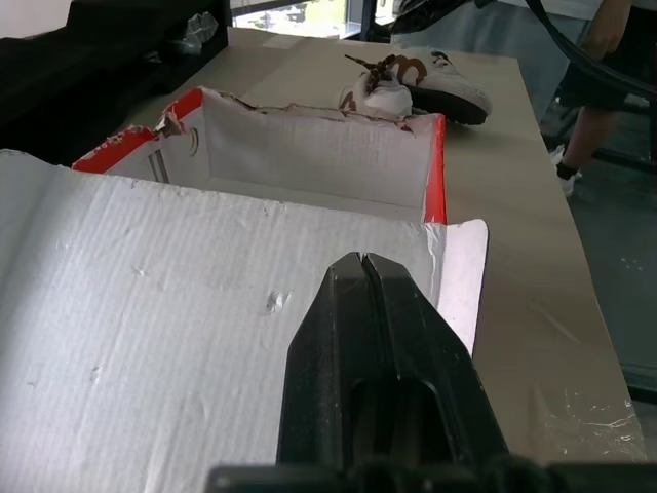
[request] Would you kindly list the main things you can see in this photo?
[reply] I can see a gripper, an open cardboard box with a lid, a pair of shoes, a table and part of a person in the background.
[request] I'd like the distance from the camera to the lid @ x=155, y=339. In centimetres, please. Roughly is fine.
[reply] Approx. 12 cm.
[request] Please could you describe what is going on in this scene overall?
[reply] A dark gripper is pointing towards an open, worn cardboard box with red edges on a table. A pair of pale shoes sits behind the box. In the background, part of a person can be seen standing on the right.
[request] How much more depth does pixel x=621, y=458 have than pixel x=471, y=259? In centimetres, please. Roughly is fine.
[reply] Approx. 4 cm.
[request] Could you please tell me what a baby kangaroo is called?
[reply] A joey
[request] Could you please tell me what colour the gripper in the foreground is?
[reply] Black
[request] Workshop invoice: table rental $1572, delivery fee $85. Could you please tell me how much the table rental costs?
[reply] $1572
